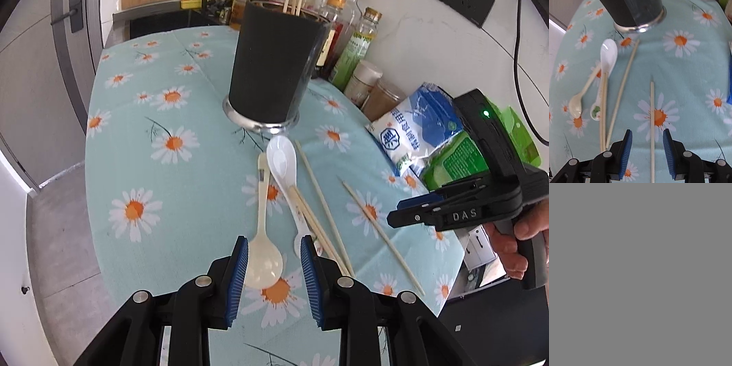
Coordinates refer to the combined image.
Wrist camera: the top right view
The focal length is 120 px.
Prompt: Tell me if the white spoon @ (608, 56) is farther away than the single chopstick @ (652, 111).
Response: Yes.

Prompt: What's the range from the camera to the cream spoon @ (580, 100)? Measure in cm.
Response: Around 19.8 cm.

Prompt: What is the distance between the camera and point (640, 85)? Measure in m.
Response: Around 0.180 m.

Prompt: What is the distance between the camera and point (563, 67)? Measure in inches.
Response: Around 10.2 in.

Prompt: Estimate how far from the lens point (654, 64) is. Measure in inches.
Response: Around 7.1 in.

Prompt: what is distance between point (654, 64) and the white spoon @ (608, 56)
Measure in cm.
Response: Around 8.1 cm.

